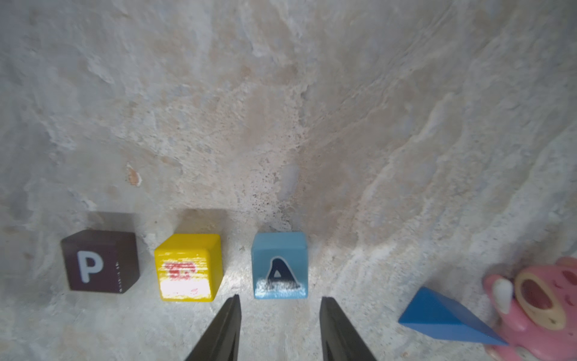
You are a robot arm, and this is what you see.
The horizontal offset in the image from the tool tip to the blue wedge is 3.4 inches right.
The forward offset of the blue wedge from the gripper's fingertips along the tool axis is 0.3 inches.
